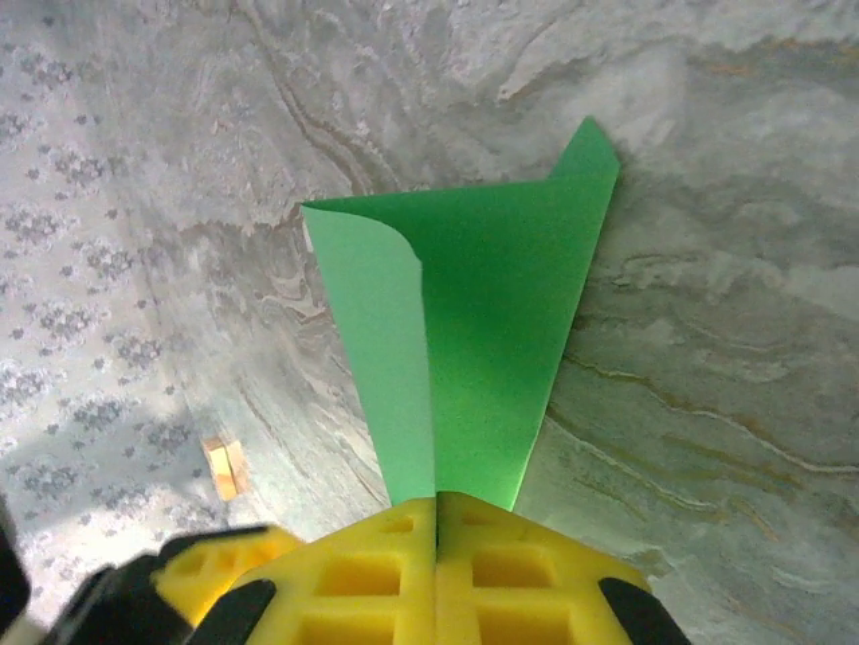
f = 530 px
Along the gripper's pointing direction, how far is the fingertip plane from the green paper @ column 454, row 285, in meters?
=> Still 0.020 m.
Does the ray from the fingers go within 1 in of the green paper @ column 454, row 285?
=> no
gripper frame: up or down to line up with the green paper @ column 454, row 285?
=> It's up.
